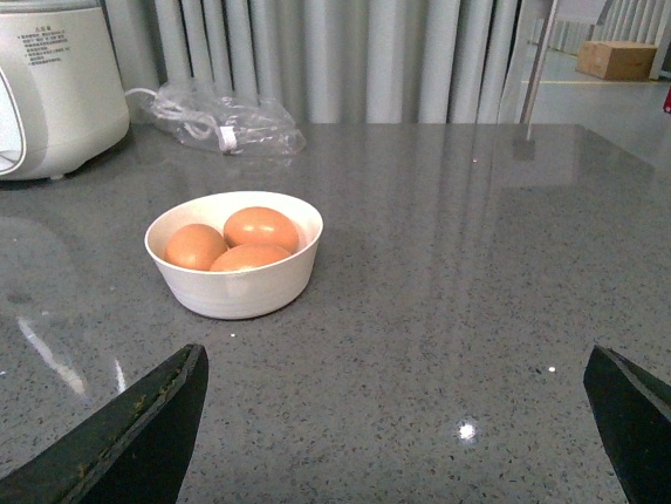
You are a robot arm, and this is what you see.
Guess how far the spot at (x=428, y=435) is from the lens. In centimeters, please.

23.3 cm.

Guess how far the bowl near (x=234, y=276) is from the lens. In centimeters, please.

27.9 cm.

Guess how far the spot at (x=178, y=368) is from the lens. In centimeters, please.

8.8 cm.

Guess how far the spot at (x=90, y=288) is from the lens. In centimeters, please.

35.0 cm.

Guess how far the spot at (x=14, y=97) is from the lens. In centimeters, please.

45.0 cm.

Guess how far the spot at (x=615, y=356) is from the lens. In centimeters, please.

9.2 cm.

